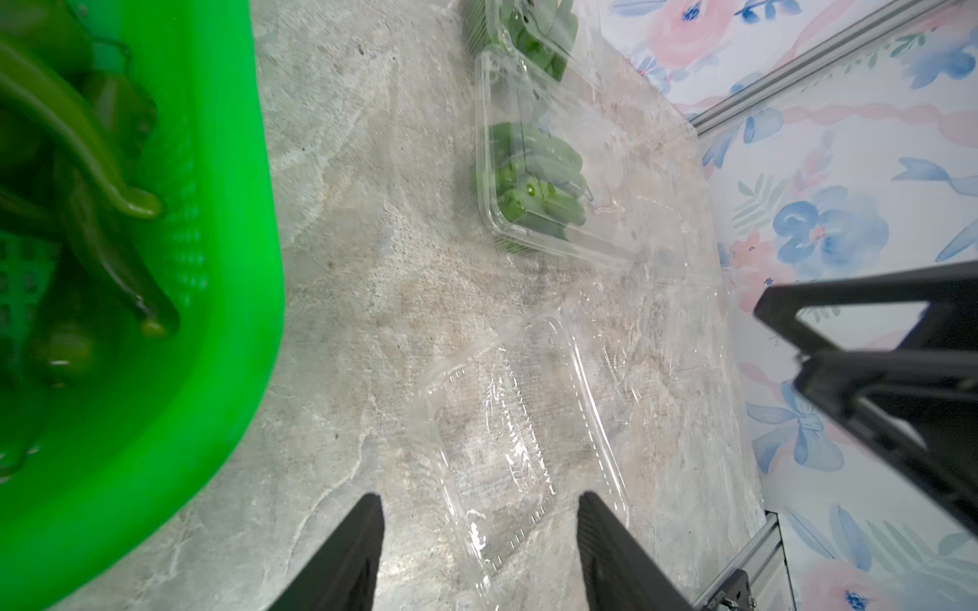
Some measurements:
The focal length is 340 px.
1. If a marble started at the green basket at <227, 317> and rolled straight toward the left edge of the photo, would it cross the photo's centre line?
No
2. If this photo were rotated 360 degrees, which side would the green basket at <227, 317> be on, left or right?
Left
